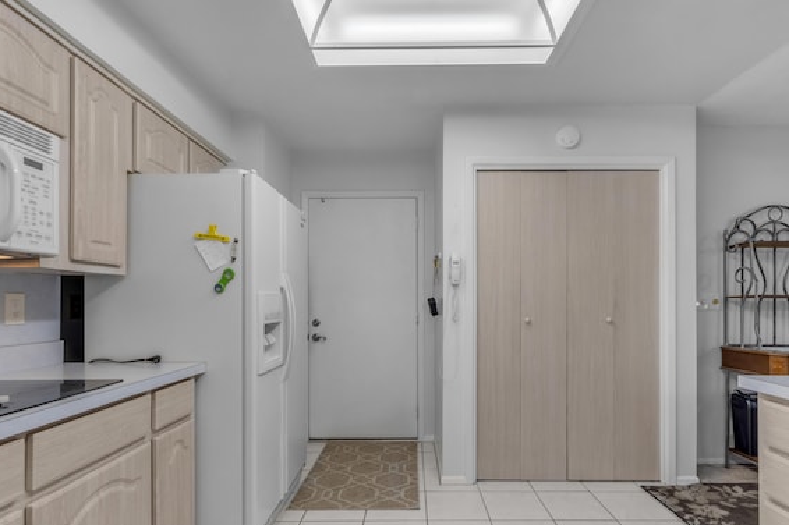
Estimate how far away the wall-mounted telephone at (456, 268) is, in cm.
302.3
